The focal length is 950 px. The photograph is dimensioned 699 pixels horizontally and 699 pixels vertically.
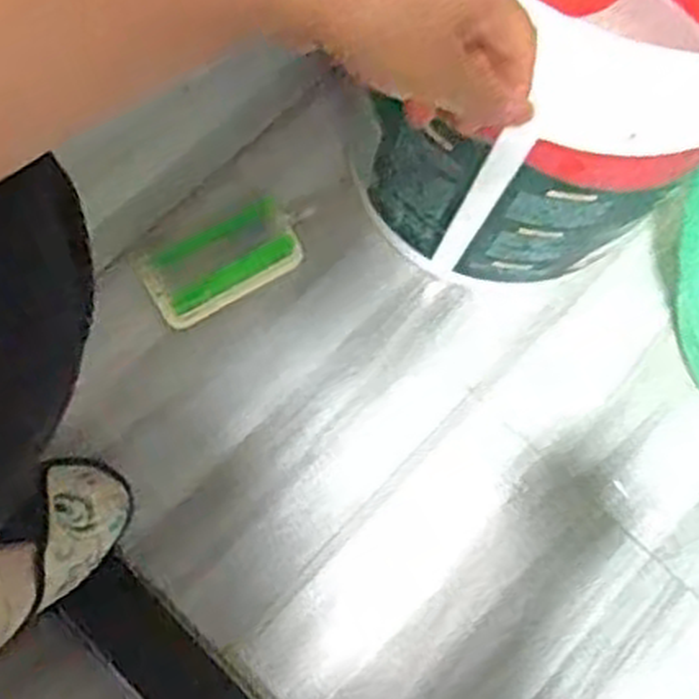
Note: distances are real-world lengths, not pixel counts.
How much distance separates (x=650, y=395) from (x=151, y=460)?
16.05 inches

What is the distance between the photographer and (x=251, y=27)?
0.311 meters

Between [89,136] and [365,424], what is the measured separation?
1.048 feet

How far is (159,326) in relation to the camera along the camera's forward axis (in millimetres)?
788

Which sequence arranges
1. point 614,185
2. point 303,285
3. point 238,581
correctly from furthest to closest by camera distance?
point 303,285
point 238,581
point 614,185

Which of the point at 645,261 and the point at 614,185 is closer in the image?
the point at 614,185

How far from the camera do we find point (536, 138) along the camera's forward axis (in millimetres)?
587

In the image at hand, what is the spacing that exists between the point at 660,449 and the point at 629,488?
0.134 feet

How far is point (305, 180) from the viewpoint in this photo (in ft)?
2.747

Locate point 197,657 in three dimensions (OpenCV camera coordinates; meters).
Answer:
(-0.115, 0.229, 0.705)

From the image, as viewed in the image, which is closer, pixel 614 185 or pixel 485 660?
pixel 614 185

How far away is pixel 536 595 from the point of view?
29.70 inches

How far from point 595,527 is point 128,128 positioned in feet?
1.548

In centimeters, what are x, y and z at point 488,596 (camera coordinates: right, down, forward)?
(10.4, 19.0, 75.2)

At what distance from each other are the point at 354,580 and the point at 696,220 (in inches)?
16.23

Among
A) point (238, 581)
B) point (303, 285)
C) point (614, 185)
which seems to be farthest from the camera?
point (303, 285)

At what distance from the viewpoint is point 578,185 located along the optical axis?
62.6 cm

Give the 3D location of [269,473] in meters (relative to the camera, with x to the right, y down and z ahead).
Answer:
(-0.067, 0.100, 0.770)

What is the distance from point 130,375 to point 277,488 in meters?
0.154

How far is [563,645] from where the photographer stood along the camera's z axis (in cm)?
74.3

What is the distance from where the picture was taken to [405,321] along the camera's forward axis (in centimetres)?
81.3

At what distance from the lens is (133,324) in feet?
2.569
